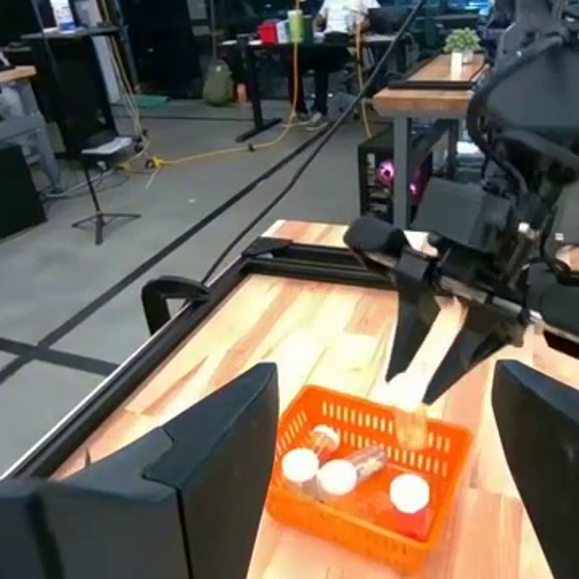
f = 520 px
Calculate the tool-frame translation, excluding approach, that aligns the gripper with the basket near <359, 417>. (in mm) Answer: Right: 3mm; down: 199mm.
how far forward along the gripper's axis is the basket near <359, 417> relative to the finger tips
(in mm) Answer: 292mm.
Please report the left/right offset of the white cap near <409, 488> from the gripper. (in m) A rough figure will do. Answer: Right: 0.03m.
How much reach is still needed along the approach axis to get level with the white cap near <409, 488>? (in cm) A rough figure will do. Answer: 19cm.
